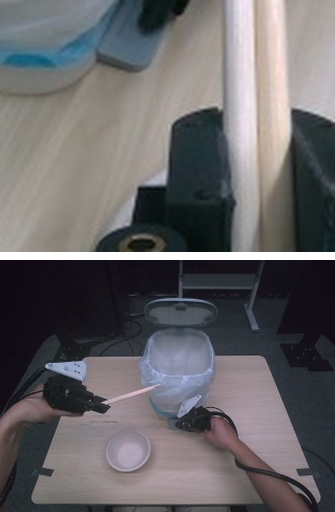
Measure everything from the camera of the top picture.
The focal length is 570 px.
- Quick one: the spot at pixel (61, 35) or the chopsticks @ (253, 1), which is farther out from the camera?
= spot at pixel (61, 35)
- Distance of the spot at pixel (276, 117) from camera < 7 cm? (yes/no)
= No
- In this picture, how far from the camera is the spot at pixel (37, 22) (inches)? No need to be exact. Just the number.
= 11
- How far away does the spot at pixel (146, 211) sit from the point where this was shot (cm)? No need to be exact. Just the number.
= 9
